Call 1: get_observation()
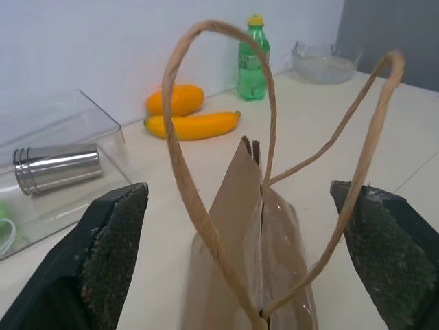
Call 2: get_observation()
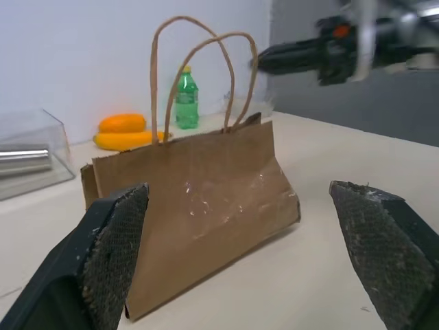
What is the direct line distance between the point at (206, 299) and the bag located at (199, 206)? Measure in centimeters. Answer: 8.4 cm.
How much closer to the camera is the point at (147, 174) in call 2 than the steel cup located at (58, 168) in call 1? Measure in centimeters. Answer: 12.6 cm.
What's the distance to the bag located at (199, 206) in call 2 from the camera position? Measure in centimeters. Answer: 24.5 cm.
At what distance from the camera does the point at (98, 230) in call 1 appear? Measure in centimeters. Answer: 6.5 cm.
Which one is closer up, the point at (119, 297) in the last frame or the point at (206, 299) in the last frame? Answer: The point at (119, 297) in the last frame.
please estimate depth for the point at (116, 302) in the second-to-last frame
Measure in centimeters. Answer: 7.2 cm.
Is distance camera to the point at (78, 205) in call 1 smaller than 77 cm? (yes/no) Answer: Yes.
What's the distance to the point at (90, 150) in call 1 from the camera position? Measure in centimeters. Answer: 36.1 cm.
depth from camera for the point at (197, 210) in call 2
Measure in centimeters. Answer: 24.4 cm.
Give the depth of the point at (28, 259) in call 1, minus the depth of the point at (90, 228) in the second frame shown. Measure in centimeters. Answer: 21.3 cm.
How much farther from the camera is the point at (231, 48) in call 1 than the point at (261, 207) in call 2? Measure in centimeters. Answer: 30.8 cm.
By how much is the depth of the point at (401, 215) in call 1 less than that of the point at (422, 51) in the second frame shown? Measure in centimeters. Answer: 17.7 cm.
